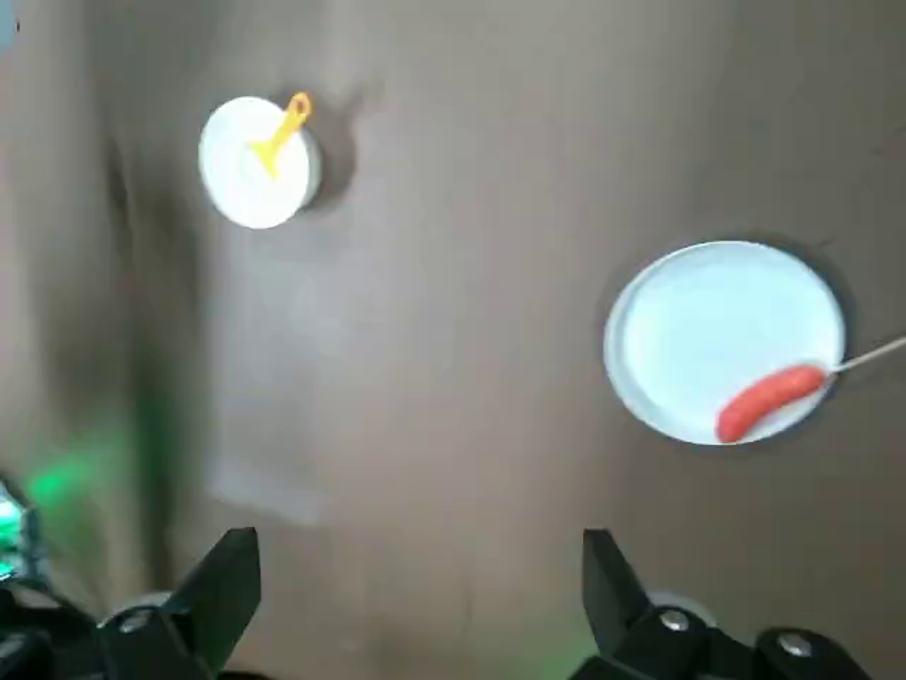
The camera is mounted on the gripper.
1. To push the sausage off the farther of the photo's left and right edges, which side of it do I poke, left or right?
Right
2. Is it true that the plate at pixel (718, 315) is anywhere but the left half of the image?
Yes
3. Turn this photo upside down. Is the sausage then to the left or right of the gripper?
Left
